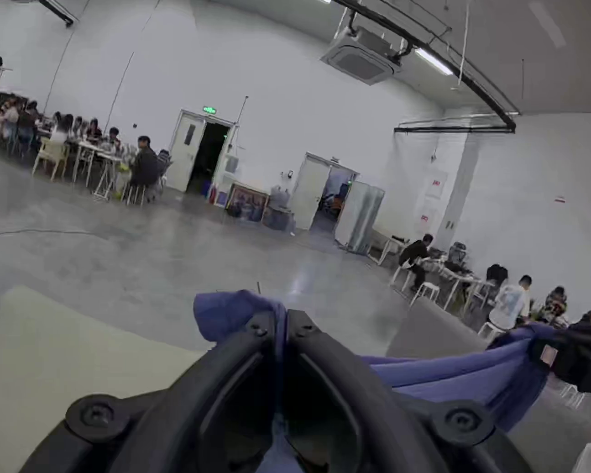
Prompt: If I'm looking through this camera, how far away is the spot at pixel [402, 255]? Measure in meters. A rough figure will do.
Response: 4.99

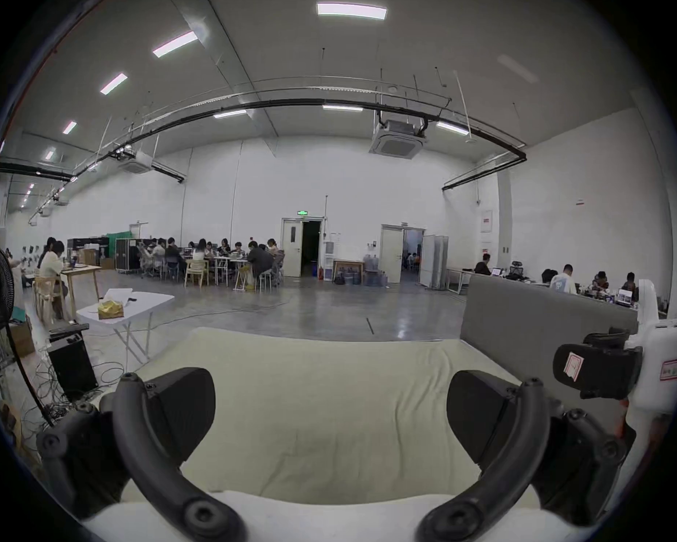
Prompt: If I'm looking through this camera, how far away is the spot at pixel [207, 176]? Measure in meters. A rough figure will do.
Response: 6.60

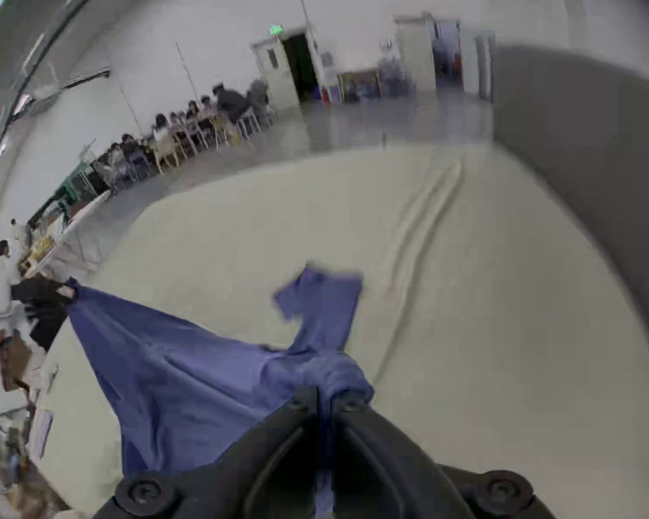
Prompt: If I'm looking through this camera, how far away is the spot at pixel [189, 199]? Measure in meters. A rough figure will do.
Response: 1.16

